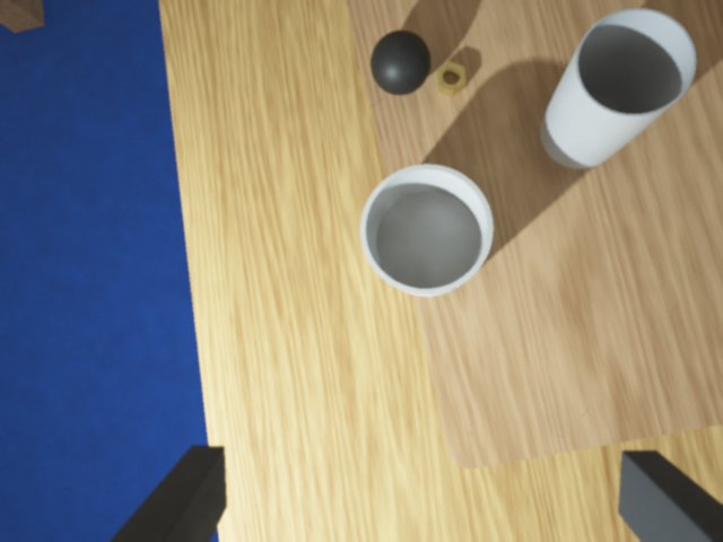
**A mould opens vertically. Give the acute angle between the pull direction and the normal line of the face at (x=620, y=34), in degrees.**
90°

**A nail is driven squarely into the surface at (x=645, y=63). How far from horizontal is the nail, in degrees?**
1°

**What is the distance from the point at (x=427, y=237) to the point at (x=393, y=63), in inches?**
5 inches

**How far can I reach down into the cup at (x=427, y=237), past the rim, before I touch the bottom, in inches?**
2 inches

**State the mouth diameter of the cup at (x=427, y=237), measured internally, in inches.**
3 inches

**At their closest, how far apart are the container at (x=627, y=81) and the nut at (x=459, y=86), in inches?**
2 inches

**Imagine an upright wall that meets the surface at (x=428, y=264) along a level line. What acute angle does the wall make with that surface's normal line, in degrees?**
0°

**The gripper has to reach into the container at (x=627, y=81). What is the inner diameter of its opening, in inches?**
2 inches

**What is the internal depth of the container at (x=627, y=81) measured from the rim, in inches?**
4 inches

